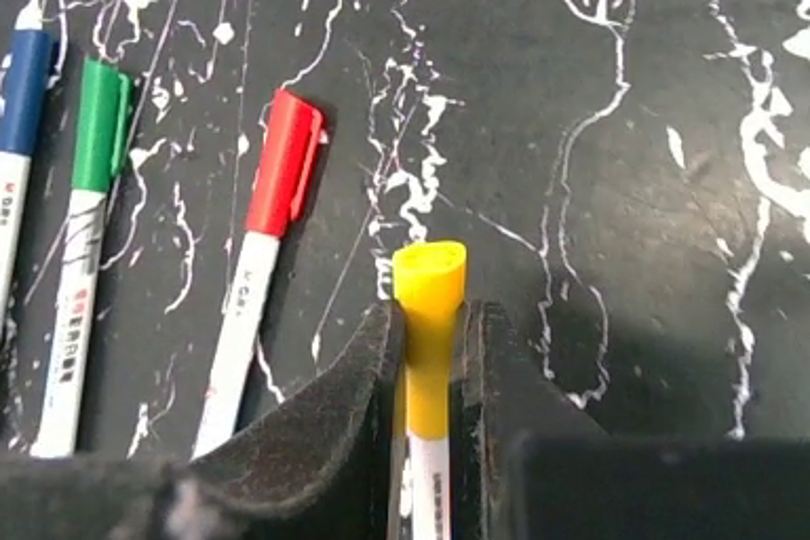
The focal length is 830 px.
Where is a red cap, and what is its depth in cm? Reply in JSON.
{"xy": [296, 123], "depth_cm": 23.4}
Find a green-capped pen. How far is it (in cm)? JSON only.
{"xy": [104, 110], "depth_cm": 25.9}
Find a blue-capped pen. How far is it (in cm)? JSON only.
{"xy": [32, 47], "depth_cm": 26.9}
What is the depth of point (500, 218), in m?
0.22
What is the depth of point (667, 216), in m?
0.21
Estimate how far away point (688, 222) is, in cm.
20.8
